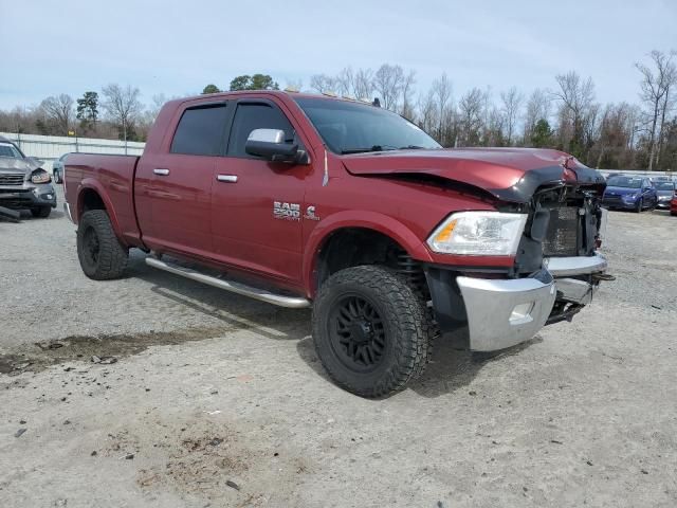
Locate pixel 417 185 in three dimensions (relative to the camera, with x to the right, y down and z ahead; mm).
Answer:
(457, -396, 3207)

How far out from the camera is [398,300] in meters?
3.21

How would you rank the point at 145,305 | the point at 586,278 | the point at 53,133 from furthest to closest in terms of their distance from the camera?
the point at 53,133 → the point at 145,305 → the point at 586,278

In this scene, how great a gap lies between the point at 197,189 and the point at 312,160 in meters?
1.33

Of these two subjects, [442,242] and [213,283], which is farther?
[213,283]

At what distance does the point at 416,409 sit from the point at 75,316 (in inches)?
129

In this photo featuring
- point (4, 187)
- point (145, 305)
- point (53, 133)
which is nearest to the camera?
point (145, 305)

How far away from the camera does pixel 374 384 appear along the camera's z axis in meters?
3.36

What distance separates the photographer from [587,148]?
190 feet

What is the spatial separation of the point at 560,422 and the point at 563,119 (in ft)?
209

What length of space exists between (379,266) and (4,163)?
10296 millimetres

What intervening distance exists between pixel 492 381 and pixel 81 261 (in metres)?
4.81

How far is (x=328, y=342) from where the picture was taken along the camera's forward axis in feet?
11.9

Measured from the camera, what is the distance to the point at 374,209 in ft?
10.9

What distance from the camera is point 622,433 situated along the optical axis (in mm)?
3170

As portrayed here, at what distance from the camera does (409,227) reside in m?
3.16

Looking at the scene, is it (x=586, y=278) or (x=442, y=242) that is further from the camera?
(x=586, y=278)

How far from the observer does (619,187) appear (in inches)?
886

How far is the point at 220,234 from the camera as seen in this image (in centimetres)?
447

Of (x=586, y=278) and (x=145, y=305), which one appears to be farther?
(x=145, y=305)

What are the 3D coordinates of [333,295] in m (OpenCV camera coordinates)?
(-0.03, 0.27, 3.54)

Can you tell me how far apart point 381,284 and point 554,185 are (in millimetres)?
1163

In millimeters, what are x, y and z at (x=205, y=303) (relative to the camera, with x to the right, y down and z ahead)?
(-1344, 498, 5594)
